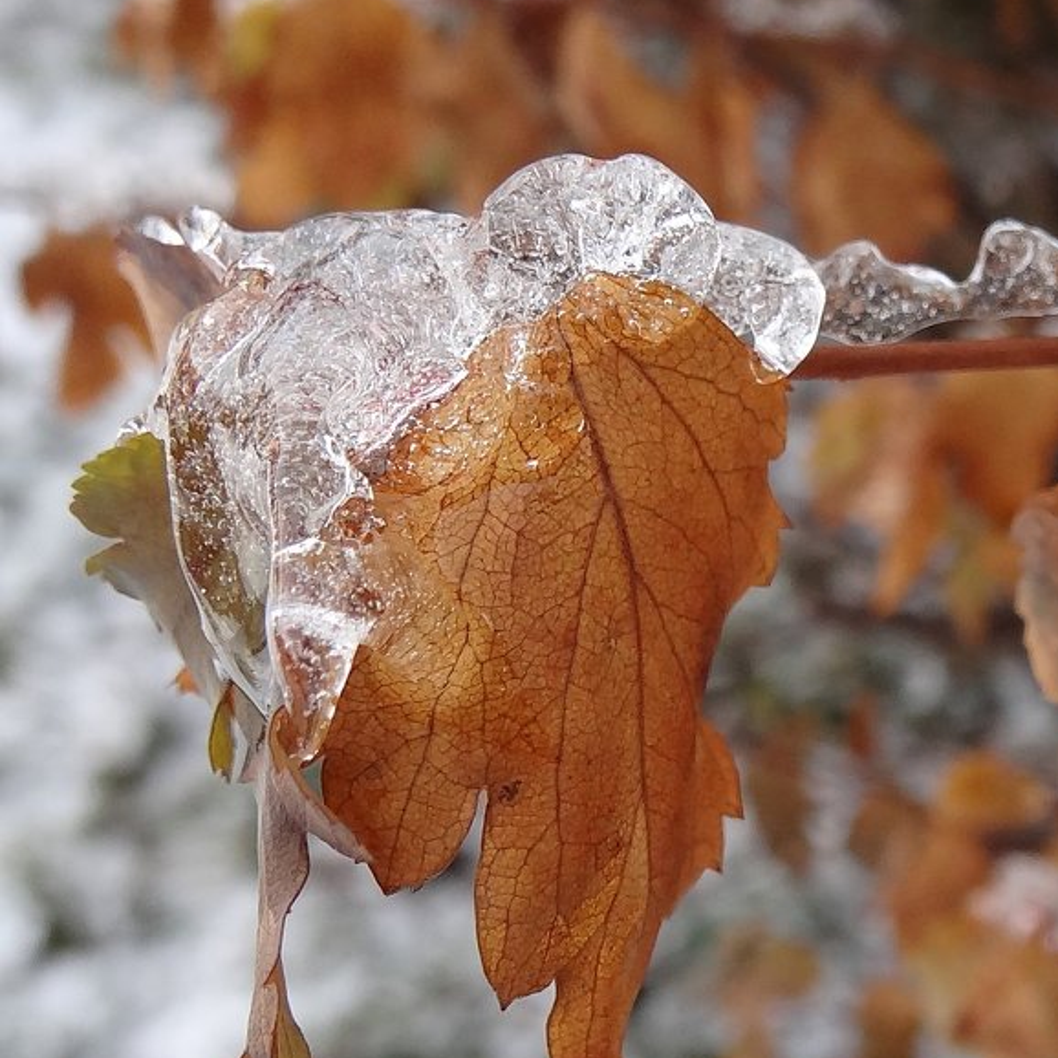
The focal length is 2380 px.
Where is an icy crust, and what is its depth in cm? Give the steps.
Position in the image: (381, 365)
Edge pixels: (178, 540), (678, 178)
Size in the image = sqrt((678 - 178)^2 + (540 - 178)^2) = 617 px
Actual size ≈ 3.1 cm
Distance = focal length * actual size / size in the image = 2380 * 3.1 / 617 = 12.0 cm
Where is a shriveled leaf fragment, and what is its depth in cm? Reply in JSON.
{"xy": [566, 641], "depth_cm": 12.0}
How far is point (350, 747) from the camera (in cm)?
11.6
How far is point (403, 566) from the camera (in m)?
0.116
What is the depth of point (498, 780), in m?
0.120
